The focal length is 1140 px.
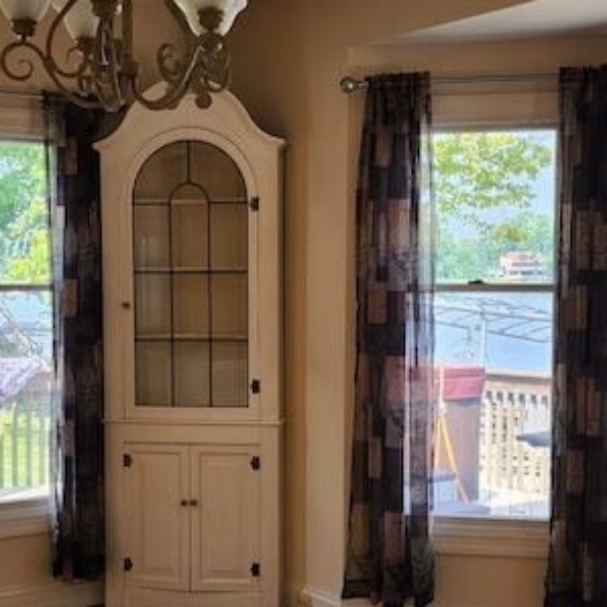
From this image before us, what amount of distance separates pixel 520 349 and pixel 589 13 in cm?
132

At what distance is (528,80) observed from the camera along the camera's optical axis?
178 inches

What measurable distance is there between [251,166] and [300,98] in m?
0.35

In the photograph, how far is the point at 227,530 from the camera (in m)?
4.95

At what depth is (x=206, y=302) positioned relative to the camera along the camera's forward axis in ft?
16.4

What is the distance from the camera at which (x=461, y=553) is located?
4.66m

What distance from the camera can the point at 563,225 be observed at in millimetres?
4385

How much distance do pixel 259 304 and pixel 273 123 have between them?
813 millimetres

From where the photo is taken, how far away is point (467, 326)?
4695 mm

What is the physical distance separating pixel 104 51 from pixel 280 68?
2.44 metres

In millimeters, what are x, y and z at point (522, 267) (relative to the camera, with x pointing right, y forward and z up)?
(870, 4595, 139)

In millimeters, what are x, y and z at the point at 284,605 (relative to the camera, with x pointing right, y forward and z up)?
(-87, 5016, -1350)

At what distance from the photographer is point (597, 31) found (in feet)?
14.4

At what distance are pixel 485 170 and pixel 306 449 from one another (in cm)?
140

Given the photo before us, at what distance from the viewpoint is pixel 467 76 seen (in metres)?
4.58

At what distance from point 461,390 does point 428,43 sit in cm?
140

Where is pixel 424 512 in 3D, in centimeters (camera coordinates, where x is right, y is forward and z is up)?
(48, 455, -84)

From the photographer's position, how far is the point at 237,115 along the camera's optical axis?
4884 millimetres
